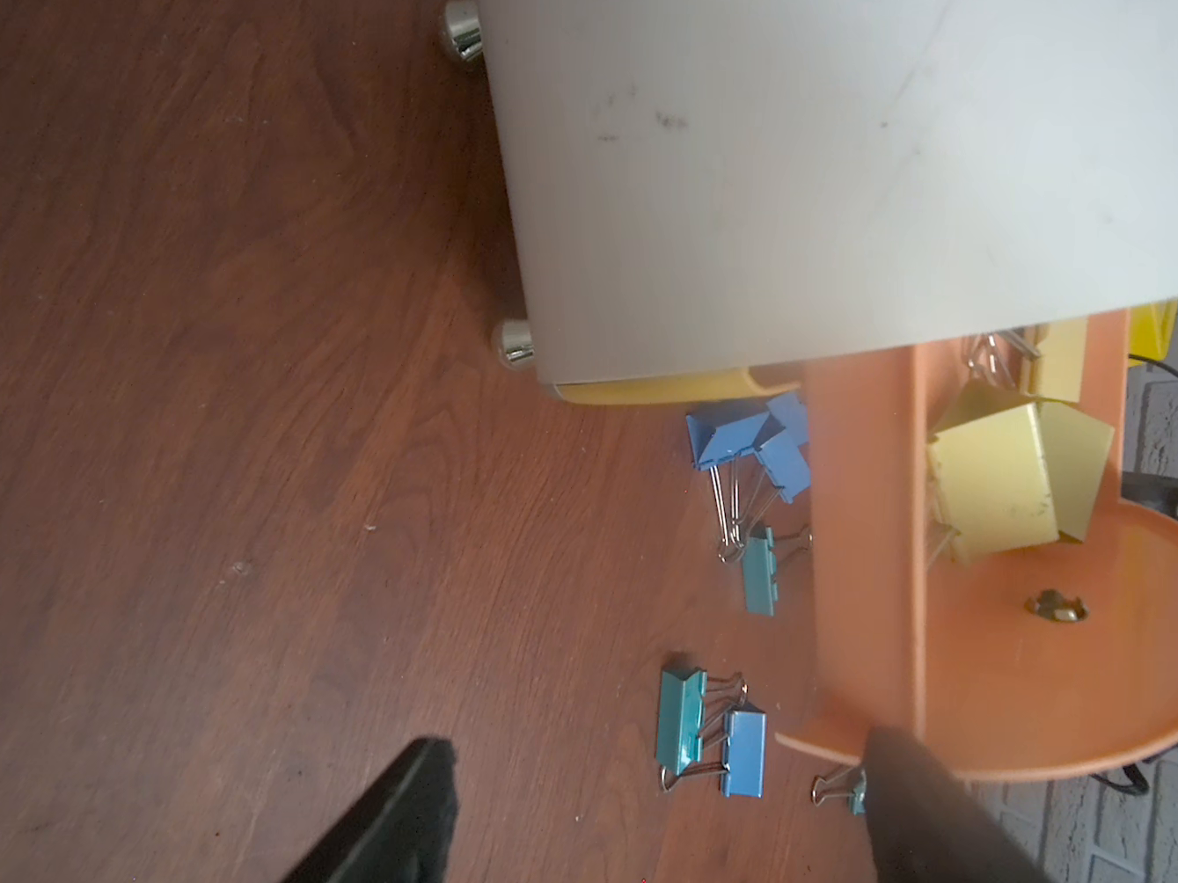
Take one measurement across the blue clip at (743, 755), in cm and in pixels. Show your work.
Physical span ~ 5.8 cm
Opposite edges: (742, 795), (746, 703)
Apparent span = sqrt((746 - 742)**2 + (795 - 703)**2) = 92 px
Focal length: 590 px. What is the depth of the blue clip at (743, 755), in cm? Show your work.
Distance from the camera = focal length * physical span / apparent span = 590 * 5.8 / 92 = 37.2 cm
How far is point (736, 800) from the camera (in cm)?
40.1
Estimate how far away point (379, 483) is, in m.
0.25
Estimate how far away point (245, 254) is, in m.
0.21
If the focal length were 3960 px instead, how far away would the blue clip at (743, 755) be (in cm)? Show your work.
Distance from the camera = focal length * physical span / apparent span = 3960 * 5.8 / 92 = 249.7 cm
